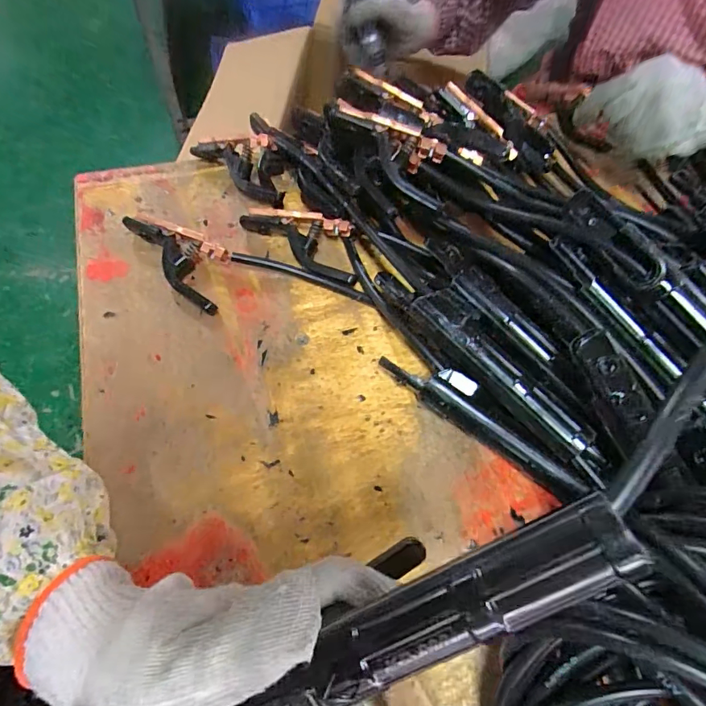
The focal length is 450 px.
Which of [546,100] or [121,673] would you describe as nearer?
[121,673]

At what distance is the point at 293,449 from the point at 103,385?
6.17 inches

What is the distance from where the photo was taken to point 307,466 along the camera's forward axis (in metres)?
0.331

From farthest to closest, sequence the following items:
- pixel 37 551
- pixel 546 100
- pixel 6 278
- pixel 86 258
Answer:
pixel 6 278 → pixel 546 100 → pixel 86 258 → pixel 37 551

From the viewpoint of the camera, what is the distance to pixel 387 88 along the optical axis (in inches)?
15.55

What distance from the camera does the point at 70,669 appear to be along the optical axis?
0.178 meters

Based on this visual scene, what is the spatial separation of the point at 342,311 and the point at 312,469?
140 mm

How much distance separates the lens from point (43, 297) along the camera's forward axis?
127.5 cm

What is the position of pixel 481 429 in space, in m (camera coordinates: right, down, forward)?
(0.095, 0.056, 0.330)

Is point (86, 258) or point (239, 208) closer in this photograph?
point (86, 258)

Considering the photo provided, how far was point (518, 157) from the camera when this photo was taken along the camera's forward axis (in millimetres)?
428

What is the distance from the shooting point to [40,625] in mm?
189

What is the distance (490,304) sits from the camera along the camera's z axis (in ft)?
1.099

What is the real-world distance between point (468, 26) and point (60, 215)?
1.279m

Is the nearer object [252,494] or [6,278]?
[252,494]

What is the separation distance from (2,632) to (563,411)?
32.4 centimetres

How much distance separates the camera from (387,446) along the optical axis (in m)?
0.342

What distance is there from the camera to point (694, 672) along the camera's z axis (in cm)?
18.0

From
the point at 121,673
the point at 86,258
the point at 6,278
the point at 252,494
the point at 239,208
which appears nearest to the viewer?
the point at 121,673

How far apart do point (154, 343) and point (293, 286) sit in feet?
0.407

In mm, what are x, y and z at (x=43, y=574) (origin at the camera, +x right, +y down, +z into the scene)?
(-139, 99, 204)

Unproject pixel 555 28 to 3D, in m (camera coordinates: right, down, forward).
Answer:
(0.647, -1.033, 1.430)

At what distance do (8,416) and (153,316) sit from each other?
0.137 meters
